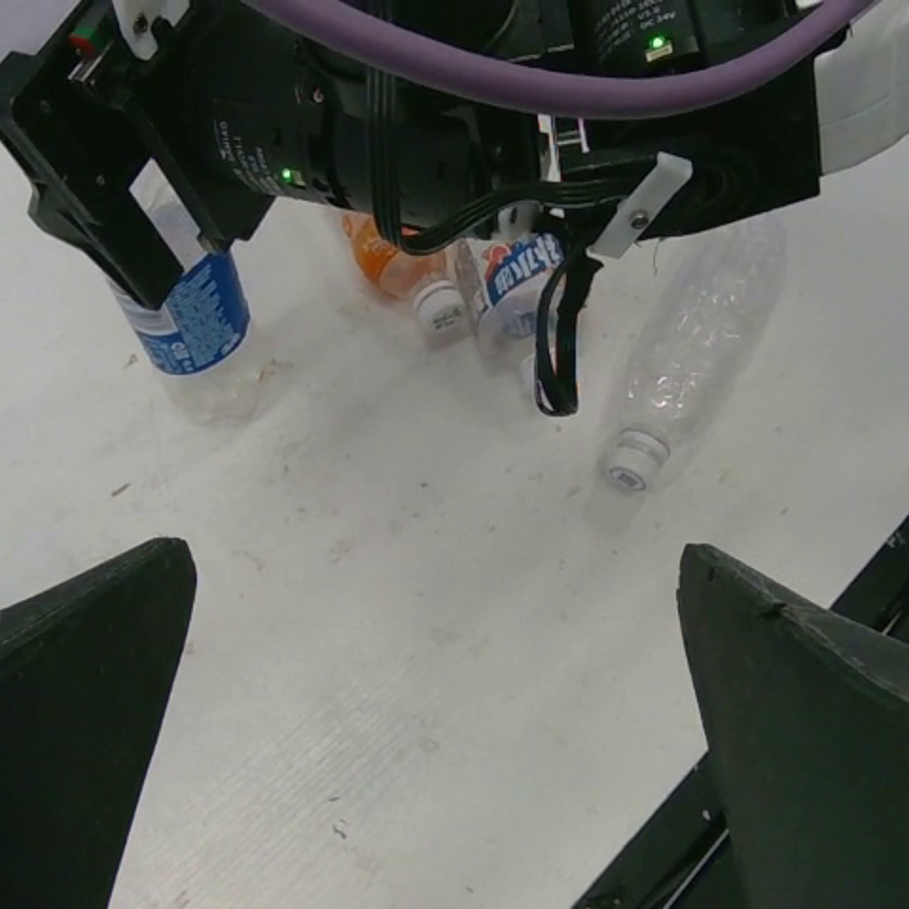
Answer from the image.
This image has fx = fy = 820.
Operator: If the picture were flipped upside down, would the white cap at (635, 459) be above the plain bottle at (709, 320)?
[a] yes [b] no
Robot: [a] yes
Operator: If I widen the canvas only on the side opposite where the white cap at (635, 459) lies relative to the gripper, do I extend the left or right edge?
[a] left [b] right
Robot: [a] left
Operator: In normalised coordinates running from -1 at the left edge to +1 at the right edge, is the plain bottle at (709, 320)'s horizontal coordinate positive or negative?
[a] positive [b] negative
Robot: [a] positive
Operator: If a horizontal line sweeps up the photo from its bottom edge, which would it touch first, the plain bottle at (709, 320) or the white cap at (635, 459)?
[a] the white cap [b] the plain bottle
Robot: [a] the white cap
